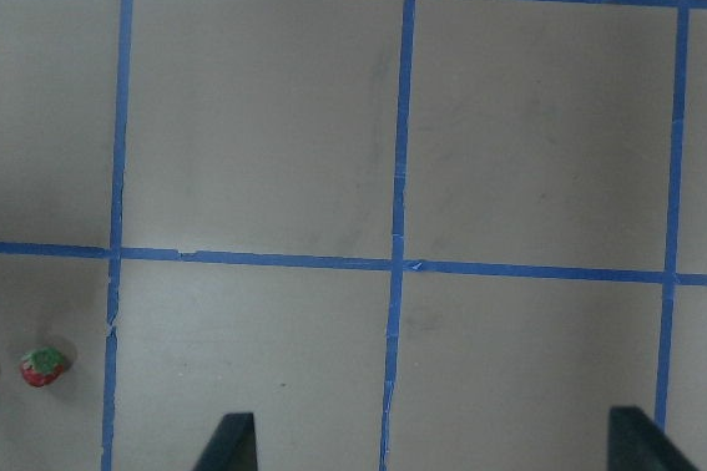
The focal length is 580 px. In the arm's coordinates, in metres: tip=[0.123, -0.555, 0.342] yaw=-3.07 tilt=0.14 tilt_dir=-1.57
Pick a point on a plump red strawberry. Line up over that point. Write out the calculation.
Plump red strawberry: pixel (43, 365)
Where the gripper would land: (400, 296)
Error right in the image ≈ -0.298 m
Error up in the image ≈ -0.049 m
Image right, in the arm's axes = (cos(yaw), sin(yaw)) = (cos(-3.07), sin(-3.07)) = (-0.997, -0.072)
Image up, in the arm's axes = (-sin(yaw), cos(yaw)) = (0.072, -0.997)
Move = error right × image right + error up × image up = -0.298 × (-0.997, -0.072) + (-0.049) × (0.072, -0.997) = (0.294, 0.070) m
New position = tip + move = (0.123, -0.555) + (0.294, 0.070) = (0.417, -0.485) m
Distance to move = √(0.294² + 0.070²) = 0.302 m
Lined up already (within 0.02 m)? 0.302 ≥ 0.02, so no
